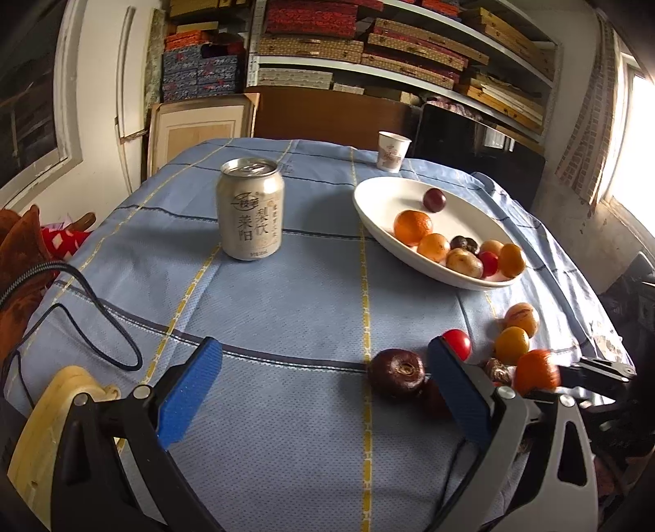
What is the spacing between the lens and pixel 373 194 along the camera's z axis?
0.351 meters

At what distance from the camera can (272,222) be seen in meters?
0.227

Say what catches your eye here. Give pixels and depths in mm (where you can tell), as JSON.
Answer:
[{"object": "paper cup", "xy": [393, 151], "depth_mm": 492}, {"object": "black cable", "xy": [118, 329]}, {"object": "dark purple fruit", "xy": [396, 373], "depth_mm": 153}, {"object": "drink can", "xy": [251, 209], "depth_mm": 204}]

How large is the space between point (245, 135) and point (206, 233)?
1118mm

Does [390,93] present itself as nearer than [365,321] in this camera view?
No

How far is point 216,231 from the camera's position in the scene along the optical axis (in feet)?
0.902

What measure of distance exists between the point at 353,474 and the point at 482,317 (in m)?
0.202

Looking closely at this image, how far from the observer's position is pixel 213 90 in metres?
1.074

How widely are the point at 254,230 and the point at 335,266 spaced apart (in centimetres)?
9.0

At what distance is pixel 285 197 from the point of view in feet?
1.174

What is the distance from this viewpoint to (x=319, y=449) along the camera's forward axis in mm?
125

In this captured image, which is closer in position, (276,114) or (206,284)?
(206,284)

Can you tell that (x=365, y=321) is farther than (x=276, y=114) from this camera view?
No

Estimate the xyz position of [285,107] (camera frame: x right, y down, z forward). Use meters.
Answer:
(-0.200, -0.851, 1.113)

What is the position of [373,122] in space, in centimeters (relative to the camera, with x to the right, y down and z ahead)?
(26.5, -78.3, 115.9)

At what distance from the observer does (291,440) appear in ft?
0.420

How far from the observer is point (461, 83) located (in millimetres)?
998

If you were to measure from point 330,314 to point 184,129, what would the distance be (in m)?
1.408
